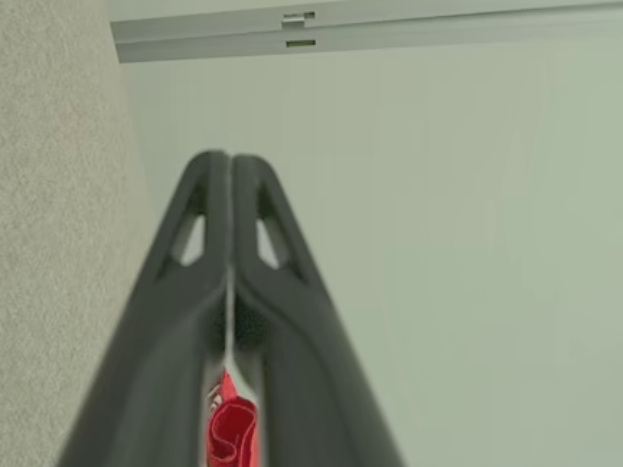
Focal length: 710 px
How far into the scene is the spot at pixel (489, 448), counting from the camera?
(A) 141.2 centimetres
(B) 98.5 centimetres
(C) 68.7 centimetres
(A) 141.2 centimetres

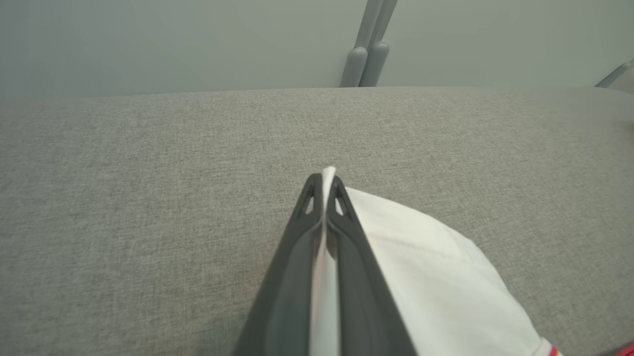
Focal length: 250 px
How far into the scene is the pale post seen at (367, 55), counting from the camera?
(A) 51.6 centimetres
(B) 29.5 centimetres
(A) 51.6 centimetres

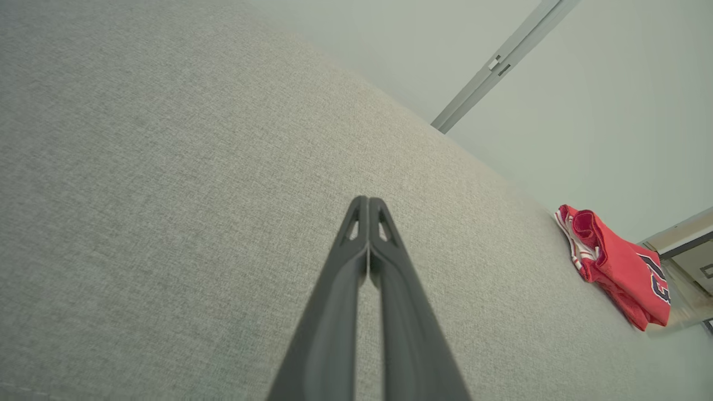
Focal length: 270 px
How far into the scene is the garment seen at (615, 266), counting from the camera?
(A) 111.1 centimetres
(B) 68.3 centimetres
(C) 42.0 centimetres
(C) 42.0 centimetres

